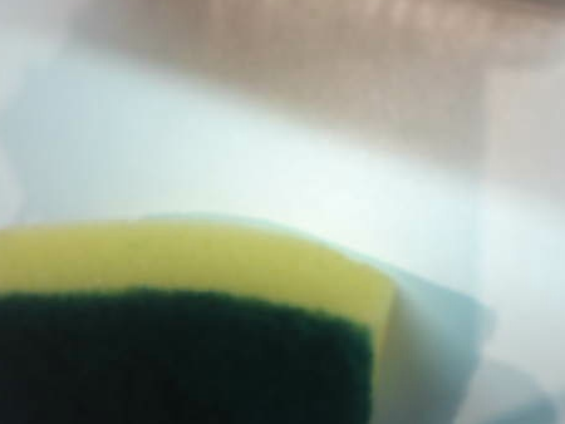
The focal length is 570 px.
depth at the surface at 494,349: 7 centimeters
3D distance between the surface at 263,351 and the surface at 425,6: 6 centimeters
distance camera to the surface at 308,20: 8 centimeters
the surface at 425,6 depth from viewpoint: 7 centimeters
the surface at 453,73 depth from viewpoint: 7 centimeters
